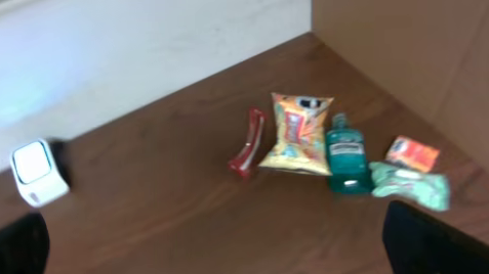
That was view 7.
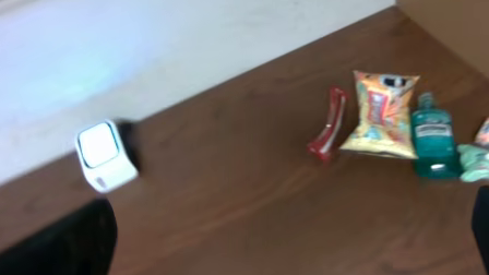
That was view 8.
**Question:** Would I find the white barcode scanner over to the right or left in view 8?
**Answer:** Left

